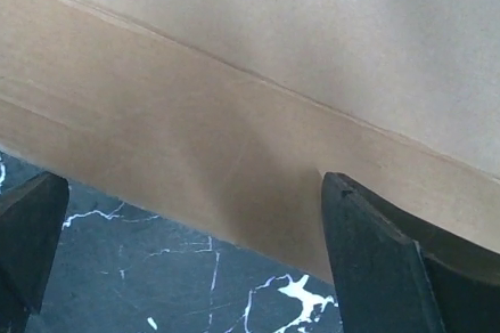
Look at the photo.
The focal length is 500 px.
Q: Along the direction of approach, how far does the cardboard at pixel x=186, y=17 lie ahead of the tips? A rough figure will do.
A: about 2 inches
